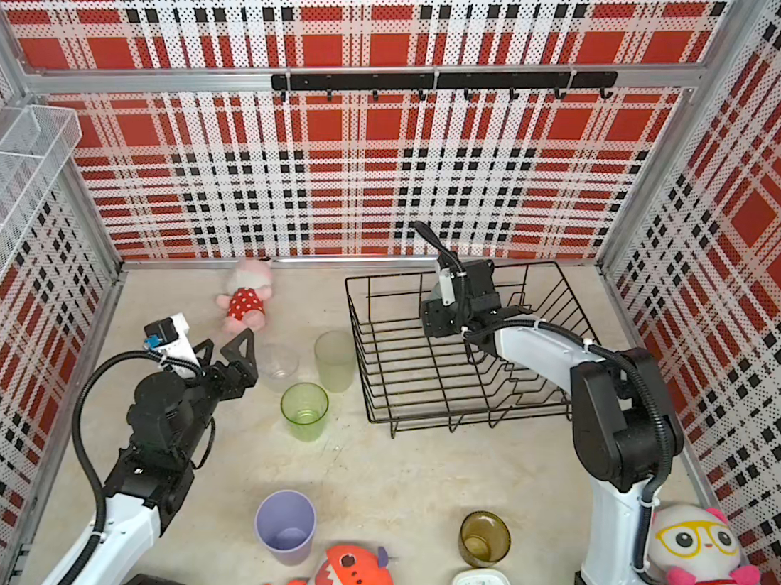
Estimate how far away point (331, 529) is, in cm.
85.1
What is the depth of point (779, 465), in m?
0.791
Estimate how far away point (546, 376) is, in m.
0.652
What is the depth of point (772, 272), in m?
0.808
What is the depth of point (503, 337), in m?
0.718
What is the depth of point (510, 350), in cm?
71.3
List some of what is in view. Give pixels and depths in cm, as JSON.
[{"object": "olive glass cup", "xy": [484, 539], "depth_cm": 83.4}]
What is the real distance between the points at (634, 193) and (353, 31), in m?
0.685
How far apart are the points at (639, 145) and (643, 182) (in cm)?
7.9
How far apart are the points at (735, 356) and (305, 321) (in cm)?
78.3
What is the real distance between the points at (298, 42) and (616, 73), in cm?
54.9
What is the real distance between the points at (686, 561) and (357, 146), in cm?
88.9
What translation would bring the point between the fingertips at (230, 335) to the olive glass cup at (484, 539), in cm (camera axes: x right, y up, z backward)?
39.6, -33.0, -5.1
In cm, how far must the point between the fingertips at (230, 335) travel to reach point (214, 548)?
34.8
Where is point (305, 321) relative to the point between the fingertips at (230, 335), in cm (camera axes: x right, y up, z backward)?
9.2, 1.5, -34.7
